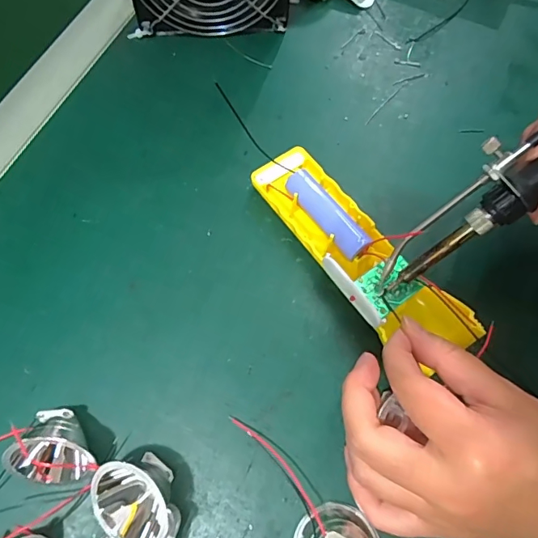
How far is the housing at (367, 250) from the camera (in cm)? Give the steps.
Endpoints: (274, 158), (471, 347)
Physical span ~ 16.8 cm
Apparent span = sqrt((471 - 274)**2 + (347 - 158)**2) = 273 px
Focal length ~ 460 px
Distance from the camera = focal length * physical span / apparent span = 460 * 16.8 / 273 = 28.3 cm
